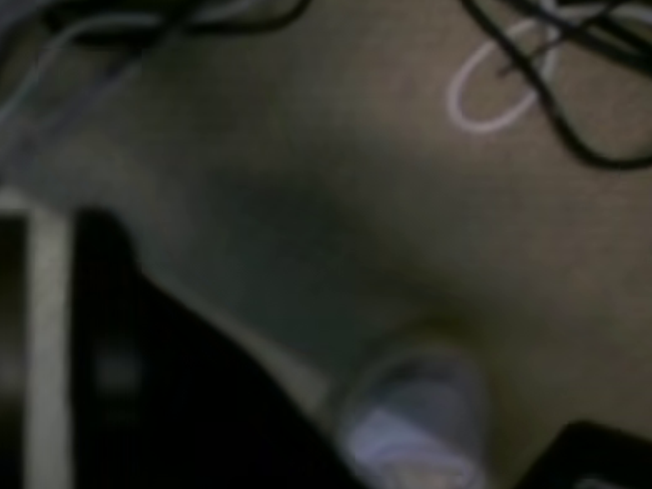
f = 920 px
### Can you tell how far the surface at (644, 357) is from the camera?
0.930 m

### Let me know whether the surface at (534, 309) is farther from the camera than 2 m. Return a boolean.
false

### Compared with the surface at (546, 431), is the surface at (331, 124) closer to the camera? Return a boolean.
true

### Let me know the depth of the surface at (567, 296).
0.898 m

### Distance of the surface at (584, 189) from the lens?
0.850 m

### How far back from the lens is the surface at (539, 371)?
0.935 m

